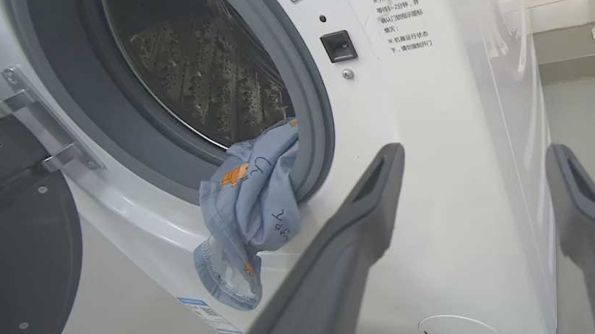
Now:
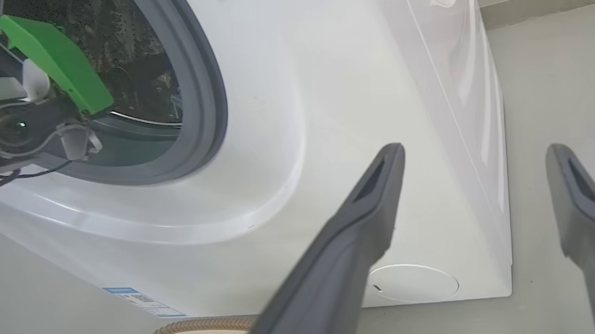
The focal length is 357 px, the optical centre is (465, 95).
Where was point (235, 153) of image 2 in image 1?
[327, 200]
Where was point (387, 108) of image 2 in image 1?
[472, 181]
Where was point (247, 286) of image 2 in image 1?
hidden
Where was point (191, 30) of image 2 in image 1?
[320, 100]
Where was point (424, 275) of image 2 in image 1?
[475, 329]
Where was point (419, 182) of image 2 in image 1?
[488, 245]
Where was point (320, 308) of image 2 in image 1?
on the gripper
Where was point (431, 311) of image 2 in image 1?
out of view
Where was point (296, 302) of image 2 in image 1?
on the gripper
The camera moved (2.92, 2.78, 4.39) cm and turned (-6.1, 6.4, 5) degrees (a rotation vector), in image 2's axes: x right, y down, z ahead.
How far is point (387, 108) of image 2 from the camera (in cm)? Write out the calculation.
In image 1: (472, 181)
Lens distortion: small
With the camera's turn undone = (472, 181) rotated by (6.1, -6.4, -5) degrees = (438, 143)
Parallax in x = 438 - 387 = 51 px
Pixels from centre = 438 - 465 = -27 px
Depth = (focal length · move right - pixels from centre · move ahead) / parallax = (357 · 2.92 - (-27) · 4.39) / 51 = (1042.44 - (-118.53)) / 51 = 1160.97 / 51 = 22.8 cm
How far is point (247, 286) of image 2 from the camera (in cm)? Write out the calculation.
In image 1: hidden, so can't triangulate
Estimated depth ≈ 41.3 cm
